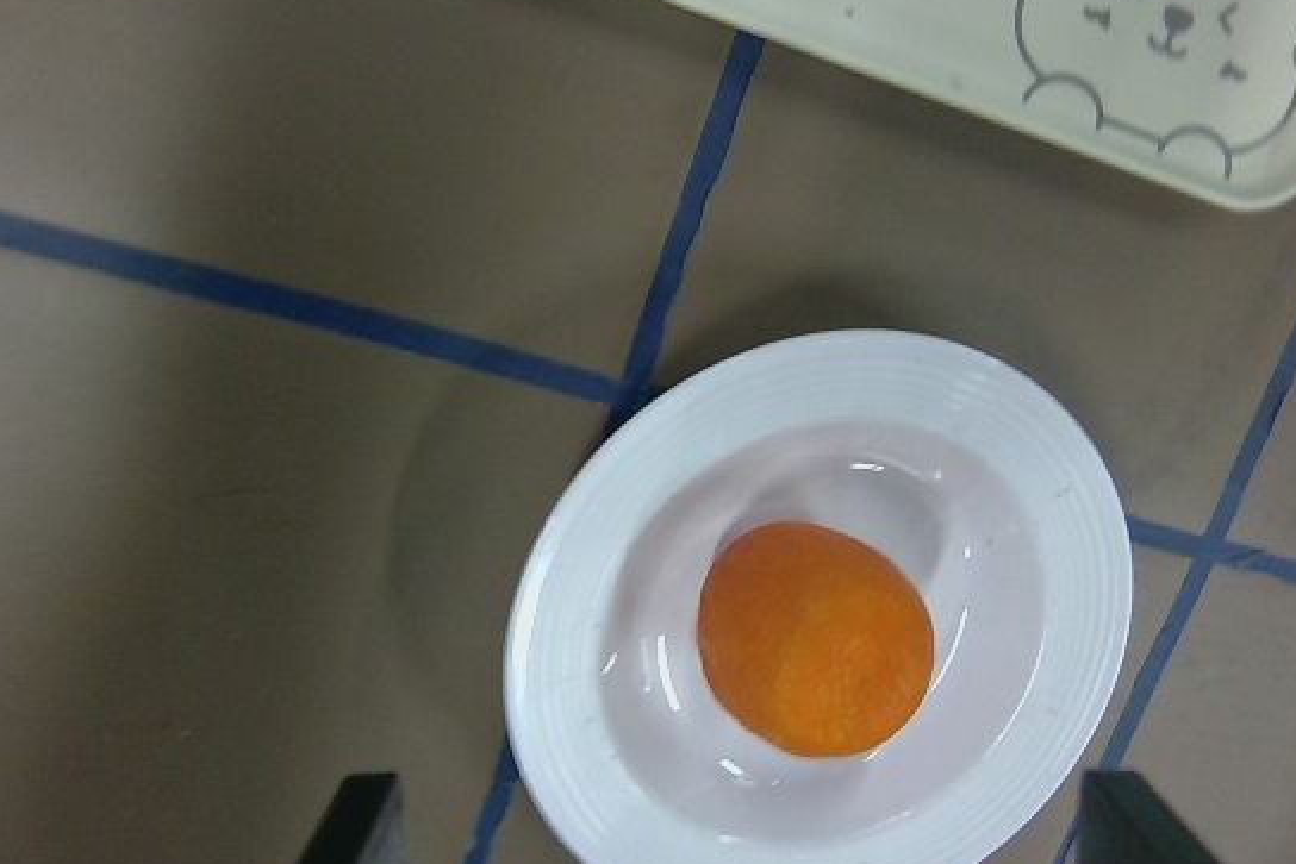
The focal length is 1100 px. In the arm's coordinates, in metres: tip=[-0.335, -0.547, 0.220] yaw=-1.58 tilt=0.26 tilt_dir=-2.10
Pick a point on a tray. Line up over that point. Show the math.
Tray: pixel (1166, 3)
Going straight down, the gripper lands at: (540, 435)
Error right in the image ≈ 0.213 m
Error up in the image ≈ 0.133 m
Image right, in the arm's axes = (cos(yaw), sin(yaw)) = (cos(-1.58), sin(-1.58)) = (-0.009, -1.000)
Image up, in the arm's axes = (-sin(yaw), cos(yaw)) = (1.000, -0.009)
Move = error right · image right + error up · image up = 0.213 · (-0.009, -1.000) + 0.133 · (1.000, -0.009) = (0.131, -0.214) m
Goal = tip + move = (-0.335, -0.547) + (0.131, -0.214) = (-0.204, -0.761) m
Length of the move = √(0.131² + (-0.214)²) = 0.251 m
Lined up before moving (within 0.02 m)? 0.251 ≥ 0.02, so no
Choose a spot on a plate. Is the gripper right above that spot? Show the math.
Plate: pixel (901, 439)
Going straight down, the gripper lands at: (540, 435)
Error right in the image ≈ 0.118 m
Error up in the image ≈ -0.006 m
Image right, in the arm's axes = (cos(yaw), sin(yaw)) = (cos(-1.58), sin(-1.58)) = (-0.009, -1.000)
Image up, in the arm's axes = (-sin(yaw), cos(yaw)) = (1.000, -0.009)
Move = error right · image right + error up · image up = 0.118 · (-0.009, -1.000) + (-0.006) · (1.000, -0.009) = (-0.007, -0.118) m
Goal = tip + move = (-0.335, -0.547) + (-0.007, -0.118) = (-0.342, -0.665) m
Length of the move = √((-0.007)² + (-0.118)²) = 0.118 m
Lined up (within 0.02 m)? 0.118 ≥ 0.02, so no
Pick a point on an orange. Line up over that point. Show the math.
Orange: pixel (815, 634)
Going straight down, the gripper lands at: (540, 435)
Error right in the image ≈ 0.071 m
Error up in the image ≈ -0.051 m
Image right, in the arm's axes = (cos(yaw), sin(yaw)) = (cos(-1.58), sin(-1.58)) = (-0.009, -1.000)
Image up, in the arm's axes = (-sin(yaw), cos(yaw)) = (1.000, -0.009)
Move = error right · image right + error up · image up = 0.071 · (-0.009, -1.000) + (-0.051) · (1.000, -0.009) = (-0.052, -0.071) m
Goal = tip + move = (-0.335, -0.547) + (-0.052, -0.071) = (-0.387, -0.618) m
Length of the move = √((-0.052)² + (-0.071)²) = 0.088 m
Lined up before moving (within 0.02 m)? 0.088 ≥ 0.02, so no
